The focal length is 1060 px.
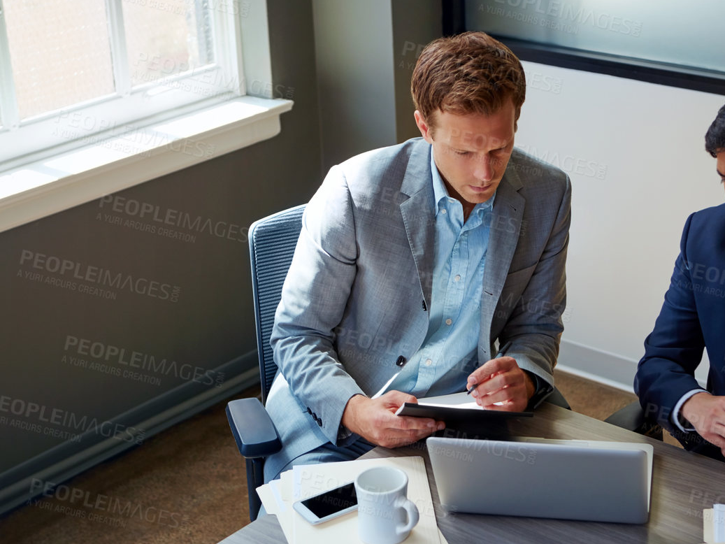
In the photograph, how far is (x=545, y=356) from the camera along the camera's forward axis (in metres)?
2.23

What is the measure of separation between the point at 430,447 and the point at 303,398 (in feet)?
1.72

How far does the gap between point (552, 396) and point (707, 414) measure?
0.35m

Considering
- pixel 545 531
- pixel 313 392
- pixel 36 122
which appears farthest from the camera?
pixel 36 122

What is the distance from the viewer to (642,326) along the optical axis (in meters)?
3.64

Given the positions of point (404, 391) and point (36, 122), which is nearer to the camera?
point (404, 391)

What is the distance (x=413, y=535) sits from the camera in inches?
68.2

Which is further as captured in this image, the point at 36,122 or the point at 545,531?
the point at 36,122

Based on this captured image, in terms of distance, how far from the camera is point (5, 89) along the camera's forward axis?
122 inches

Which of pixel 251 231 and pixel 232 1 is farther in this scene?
pixel 232 1

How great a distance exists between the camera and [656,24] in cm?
334

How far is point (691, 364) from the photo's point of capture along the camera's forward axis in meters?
2.28

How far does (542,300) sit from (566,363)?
1.71 metres

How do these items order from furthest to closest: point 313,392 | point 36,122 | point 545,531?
1. point 36,122
2. point 313,392
3. point 545,531

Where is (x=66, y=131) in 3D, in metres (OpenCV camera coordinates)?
(-0.90, -0.43, 3.29)

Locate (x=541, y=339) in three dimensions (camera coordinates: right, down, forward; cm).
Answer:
(38, 14, 225)

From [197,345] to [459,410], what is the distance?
6.63 feet

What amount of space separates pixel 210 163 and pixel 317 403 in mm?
1610

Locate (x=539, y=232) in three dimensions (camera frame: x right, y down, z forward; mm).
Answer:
(377, -84, 2243)

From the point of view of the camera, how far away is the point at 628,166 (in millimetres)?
3483

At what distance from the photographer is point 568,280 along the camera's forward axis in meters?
3.81

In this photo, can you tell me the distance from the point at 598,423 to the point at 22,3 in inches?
82.3

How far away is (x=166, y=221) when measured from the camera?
11.4ft
